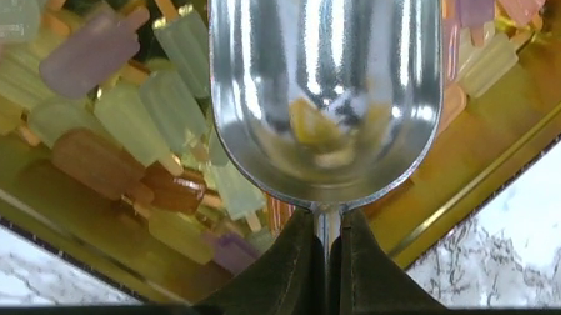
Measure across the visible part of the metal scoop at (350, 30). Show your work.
Actual span ≈ 5.8 cm
Opposite edges: (209, 30), (440, 30)
Span in the image = 440 − 209 = 231 px
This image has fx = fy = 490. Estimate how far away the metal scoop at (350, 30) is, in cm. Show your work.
Depth = focal length × actual span ÷ span in the image = 490 × 5.8 ÷ 231 = 12.3 cm
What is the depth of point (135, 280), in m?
0.141
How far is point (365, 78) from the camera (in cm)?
12.6
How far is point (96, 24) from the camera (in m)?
0.137
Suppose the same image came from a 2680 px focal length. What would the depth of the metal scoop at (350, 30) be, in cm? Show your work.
Depth = focal length × actual span ÷ span in the image = 2680 × 5.8 ÷ 231 = 67.3 cm
